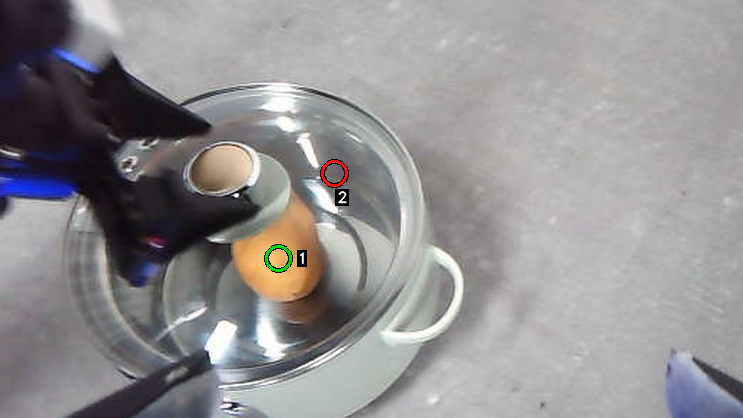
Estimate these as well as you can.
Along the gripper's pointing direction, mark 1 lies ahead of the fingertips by 313 millimeters.
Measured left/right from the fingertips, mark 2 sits 88 millimeters left.
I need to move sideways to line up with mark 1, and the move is 119 millimeters left.
